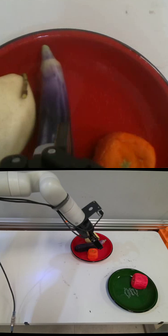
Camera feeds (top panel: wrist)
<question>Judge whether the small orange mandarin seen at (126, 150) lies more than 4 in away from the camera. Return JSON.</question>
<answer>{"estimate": true}</answer>
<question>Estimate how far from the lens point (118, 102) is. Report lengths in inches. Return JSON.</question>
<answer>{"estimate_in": 11.8}</answer>
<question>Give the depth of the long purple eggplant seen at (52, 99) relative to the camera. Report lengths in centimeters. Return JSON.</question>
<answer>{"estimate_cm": 26.7}</answer>
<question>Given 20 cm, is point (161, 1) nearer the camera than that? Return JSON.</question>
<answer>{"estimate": false}</answer>
